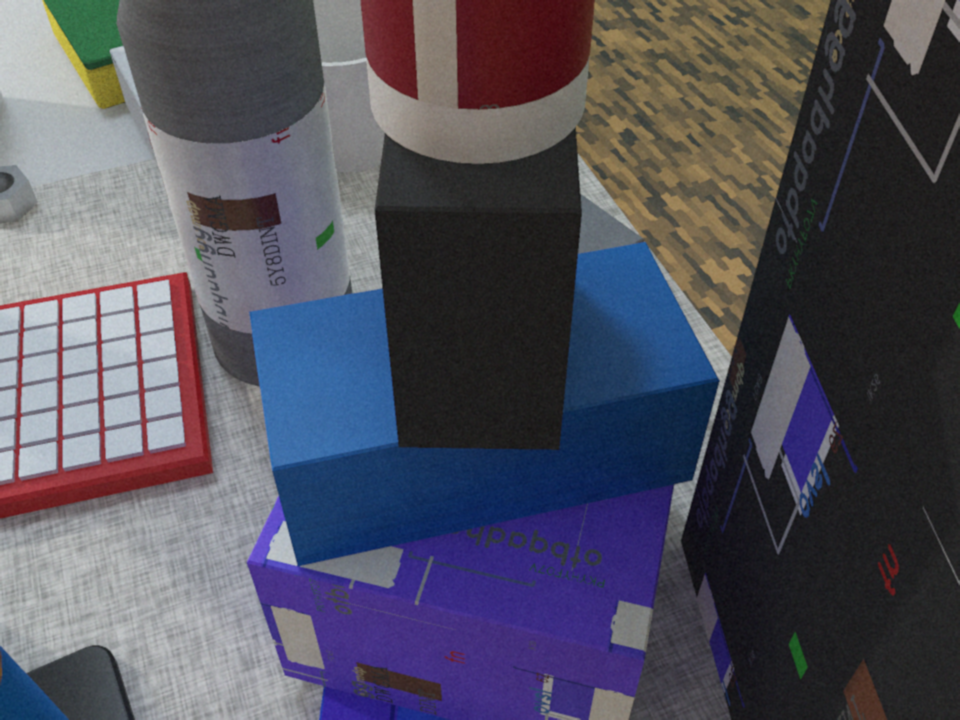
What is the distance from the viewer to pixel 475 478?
32.1cm

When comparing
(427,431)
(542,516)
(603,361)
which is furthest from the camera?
(542,516)

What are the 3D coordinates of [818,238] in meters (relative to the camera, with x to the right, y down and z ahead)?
(0.092, -0.033, 0.278)

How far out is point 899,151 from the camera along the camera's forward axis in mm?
231

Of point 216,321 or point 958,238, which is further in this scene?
point 216,321

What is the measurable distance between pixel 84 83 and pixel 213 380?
294 millimetres

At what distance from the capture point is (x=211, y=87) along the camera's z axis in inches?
15.03

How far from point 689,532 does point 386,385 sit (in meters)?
0.184

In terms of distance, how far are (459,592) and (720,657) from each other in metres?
0.137

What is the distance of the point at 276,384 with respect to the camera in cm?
31.3

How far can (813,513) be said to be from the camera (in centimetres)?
29.9

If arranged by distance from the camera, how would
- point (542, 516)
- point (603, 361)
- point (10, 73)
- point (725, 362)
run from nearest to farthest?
point (603, 361)
point (542, 516)
point (725, 362)
point (10, 73)

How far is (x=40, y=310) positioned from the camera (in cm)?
52.6

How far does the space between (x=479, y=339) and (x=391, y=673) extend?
0.166 metres

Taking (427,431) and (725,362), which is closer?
(427,431)

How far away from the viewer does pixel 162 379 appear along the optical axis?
1.624 feet

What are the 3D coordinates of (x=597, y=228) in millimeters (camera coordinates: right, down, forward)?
(64, -71, 554)

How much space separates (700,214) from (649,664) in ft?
5.555

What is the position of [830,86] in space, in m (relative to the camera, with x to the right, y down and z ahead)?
(0.090, -0.071, 0.263)

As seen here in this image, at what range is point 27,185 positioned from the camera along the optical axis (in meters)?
0.596

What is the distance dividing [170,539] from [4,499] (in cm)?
7.6

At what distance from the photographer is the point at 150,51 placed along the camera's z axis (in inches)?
14.82

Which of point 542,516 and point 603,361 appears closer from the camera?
point 603,361
